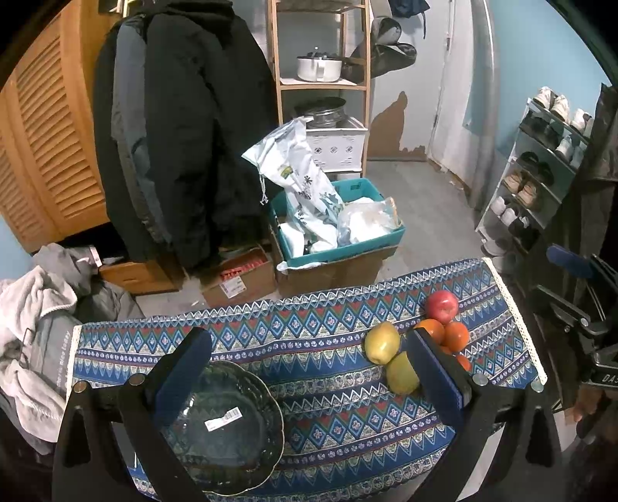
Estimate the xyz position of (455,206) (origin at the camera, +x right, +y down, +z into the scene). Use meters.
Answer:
(0.984, -0.357, 1.327)

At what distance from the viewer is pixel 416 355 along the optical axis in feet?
0.30

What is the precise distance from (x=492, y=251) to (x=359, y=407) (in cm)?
117.6

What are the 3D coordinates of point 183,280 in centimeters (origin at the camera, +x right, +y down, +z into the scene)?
(-54.4, 8.8, 93.5)

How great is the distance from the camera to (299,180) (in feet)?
2.02

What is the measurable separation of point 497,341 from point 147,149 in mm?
903

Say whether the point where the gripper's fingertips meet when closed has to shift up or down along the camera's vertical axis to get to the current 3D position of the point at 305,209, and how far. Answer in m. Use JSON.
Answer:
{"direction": "up", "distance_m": 0.171}

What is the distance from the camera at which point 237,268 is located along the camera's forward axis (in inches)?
33.23

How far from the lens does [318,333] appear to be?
17.03 inches

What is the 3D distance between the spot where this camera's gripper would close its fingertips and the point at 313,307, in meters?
0.33

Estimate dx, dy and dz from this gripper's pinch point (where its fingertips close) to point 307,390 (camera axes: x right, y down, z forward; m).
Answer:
(0.000, 0.183, 0.224)

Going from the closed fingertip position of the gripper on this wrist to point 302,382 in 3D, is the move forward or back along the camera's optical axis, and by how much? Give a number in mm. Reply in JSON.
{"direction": "forward", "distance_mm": 233}

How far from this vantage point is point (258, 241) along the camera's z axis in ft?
2.89

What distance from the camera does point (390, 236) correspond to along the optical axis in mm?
633

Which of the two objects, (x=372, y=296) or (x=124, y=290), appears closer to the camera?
(x=372, y=296)

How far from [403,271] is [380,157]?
3.555 ft

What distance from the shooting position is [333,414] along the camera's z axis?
0.33 metres

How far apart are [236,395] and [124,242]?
21.35 inches

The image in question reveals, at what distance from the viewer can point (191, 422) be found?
1.053 feet

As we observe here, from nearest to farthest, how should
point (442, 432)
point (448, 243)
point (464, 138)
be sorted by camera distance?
1. point (442, 432)
2. point (448, 243)
3. point (464, 138)

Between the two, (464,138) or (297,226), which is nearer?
(297,226)

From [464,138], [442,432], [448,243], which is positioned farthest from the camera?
[464,138]

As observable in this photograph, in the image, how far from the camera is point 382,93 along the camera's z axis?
4.120 feet

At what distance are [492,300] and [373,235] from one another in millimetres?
379

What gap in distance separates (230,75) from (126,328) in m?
0.63

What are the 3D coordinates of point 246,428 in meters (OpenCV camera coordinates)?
(-0.105, 0.288, 0.322)

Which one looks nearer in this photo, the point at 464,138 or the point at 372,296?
the point at 372,296
